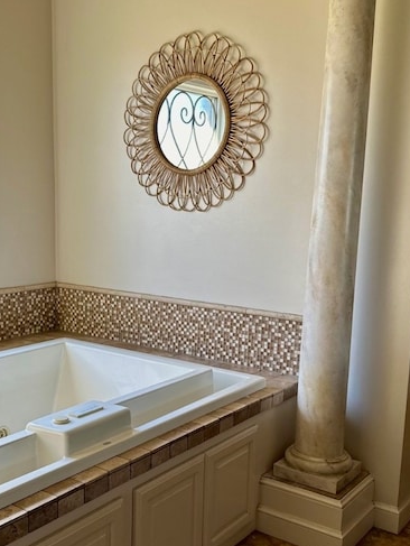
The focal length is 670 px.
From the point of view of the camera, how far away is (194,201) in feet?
10.9

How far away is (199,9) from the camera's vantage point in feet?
10.6

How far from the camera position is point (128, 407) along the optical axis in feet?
8.25

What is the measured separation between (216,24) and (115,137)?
0.77 meters

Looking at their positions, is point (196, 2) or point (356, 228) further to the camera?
point (196, 2)

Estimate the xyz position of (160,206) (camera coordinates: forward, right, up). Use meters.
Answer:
(3.44, -0.23, 0.33)

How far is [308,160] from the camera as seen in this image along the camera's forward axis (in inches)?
119

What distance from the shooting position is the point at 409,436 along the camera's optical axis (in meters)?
2.94

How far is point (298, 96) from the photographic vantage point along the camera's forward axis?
3.02m

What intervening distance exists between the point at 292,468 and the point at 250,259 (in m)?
0.98

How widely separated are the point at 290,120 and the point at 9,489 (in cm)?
201

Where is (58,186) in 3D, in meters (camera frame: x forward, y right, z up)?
(3.78, -0.83, 0.49)

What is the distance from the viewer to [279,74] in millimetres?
3058

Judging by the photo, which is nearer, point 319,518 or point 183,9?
point 319,518

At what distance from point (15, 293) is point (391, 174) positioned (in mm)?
2014

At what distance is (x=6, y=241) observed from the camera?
11.6 feet

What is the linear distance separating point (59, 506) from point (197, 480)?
2.43ft

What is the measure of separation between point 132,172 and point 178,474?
68.4 inches

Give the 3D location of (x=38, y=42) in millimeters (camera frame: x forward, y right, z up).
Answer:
(3618, -892, 1230)

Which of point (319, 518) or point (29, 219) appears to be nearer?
point (319, 518)

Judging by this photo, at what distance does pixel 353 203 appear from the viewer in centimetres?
267
